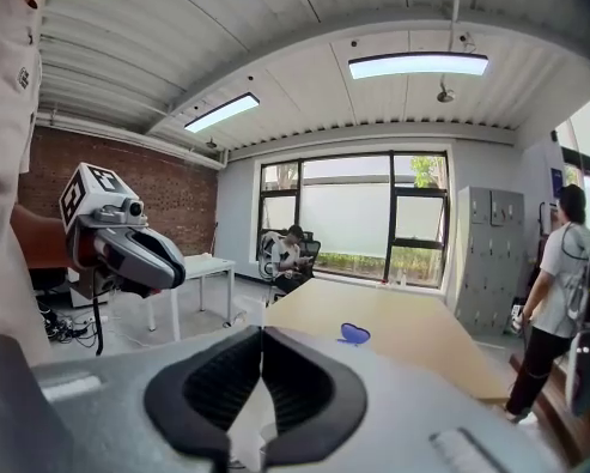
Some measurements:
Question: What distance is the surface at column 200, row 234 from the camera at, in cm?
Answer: approximately 393.9 centimetres

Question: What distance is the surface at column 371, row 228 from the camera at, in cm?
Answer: approximately 323.9 centimetres

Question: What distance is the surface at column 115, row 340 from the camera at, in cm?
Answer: approximately 113.0 centimetres

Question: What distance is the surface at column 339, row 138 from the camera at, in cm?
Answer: approximately 296.7 centimetres

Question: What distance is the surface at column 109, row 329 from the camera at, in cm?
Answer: approximately 123.1 centimetres

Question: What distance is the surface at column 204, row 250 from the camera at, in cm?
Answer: approximately 407.3 centimetres

